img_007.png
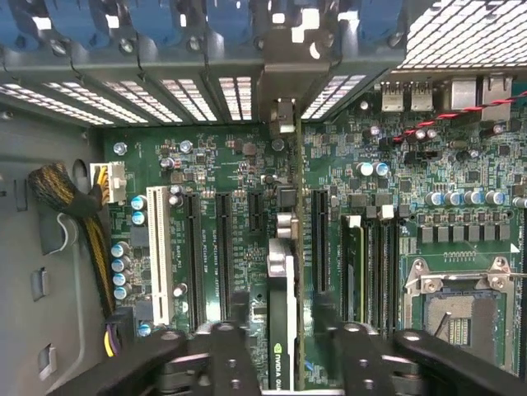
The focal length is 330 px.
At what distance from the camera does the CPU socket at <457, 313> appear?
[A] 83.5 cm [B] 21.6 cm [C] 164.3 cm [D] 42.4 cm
[B]
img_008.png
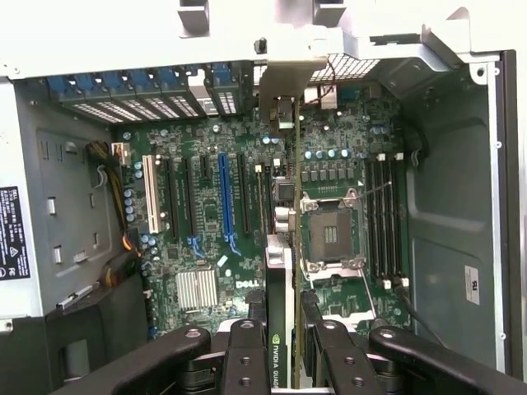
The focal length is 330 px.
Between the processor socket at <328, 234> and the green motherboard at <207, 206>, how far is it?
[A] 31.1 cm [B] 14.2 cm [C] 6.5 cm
[B]
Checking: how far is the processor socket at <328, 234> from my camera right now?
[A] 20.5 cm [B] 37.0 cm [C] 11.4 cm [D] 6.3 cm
[B]
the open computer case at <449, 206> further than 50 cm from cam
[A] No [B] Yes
[A]
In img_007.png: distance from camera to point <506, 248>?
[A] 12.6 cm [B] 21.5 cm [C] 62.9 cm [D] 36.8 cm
[B]
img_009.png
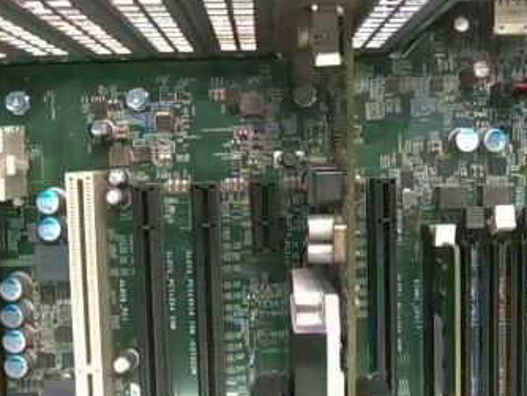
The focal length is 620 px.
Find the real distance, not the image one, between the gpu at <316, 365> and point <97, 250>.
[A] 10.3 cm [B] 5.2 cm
[A]
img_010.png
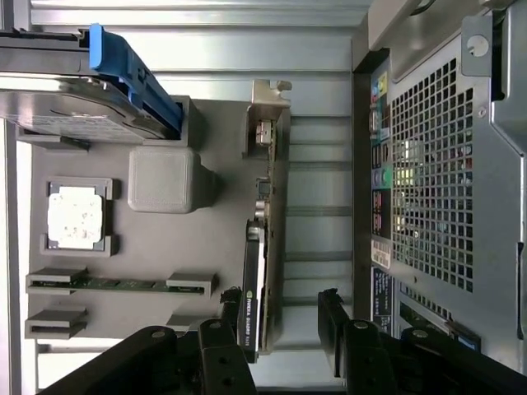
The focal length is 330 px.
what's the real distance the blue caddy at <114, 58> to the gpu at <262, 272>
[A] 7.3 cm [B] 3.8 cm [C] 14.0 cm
[C]
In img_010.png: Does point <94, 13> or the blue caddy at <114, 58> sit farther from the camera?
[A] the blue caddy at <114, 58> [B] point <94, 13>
[B]
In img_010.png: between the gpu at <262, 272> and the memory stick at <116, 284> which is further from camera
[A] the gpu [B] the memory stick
[B]
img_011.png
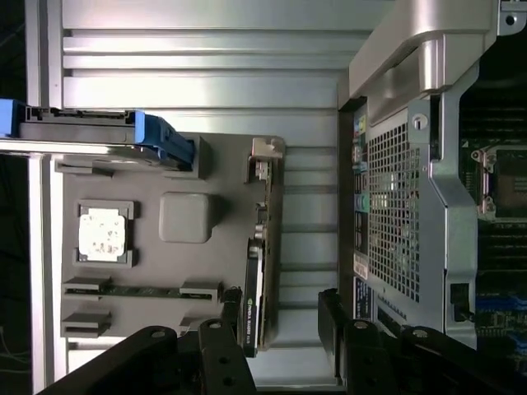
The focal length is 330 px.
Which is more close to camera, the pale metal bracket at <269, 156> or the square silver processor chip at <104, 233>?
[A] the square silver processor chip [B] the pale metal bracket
[B]
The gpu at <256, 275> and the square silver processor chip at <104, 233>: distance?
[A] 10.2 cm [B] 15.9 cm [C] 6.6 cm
[B]
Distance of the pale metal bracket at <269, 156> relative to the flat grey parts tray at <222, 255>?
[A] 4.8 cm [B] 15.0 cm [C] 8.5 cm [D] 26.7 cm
[B]
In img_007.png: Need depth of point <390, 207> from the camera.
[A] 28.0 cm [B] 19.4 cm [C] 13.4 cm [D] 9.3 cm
[B]
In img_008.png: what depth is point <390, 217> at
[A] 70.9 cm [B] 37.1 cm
[B]
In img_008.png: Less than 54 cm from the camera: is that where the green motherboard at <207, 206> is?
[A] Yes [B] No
[A]
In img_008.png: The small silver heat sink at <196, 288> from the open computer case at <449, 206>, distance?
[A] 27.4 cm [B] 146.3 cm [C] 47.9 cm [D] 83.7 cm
[A]
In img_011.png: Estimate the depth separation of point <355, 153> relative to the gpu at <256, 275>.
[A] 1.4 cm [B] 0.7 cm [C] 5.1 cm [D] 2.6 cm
[C]
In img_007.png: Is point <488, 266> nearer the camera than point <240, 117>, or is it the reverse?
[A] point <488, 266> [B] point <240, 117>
[B]
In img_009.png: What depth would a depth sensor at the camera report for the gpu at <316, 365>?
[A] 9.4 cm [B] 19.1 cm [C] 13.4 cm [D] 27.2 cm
[C]
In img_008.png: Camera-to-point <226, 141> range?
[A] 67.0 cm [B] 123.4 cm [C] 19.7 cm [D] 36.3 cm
[D]
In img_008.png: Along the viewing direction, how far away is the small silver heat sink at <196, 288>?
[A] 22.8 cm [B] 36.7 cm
[B]
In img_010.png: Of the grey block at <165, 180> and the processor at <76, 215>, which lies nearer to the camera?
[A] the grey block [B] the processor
[A]
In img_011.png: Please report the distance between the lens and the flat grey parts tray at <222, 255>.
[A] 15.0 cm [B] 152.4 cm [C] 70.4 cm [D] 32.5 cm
[D]
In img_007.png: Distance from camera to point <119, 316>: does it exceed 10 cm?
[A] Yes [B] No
[A]
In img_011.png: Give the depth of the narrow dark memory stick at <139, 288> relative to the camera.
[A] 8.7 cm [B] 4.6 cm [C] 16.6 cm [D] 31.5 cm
[D]
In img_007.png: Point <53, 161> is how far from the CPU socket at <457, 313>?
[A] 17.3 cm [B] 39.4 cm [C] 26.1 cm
[C]
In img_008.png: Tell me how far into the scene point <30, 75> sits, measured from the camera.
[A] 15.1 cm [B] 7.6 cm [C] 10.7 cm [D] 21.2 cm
[D]
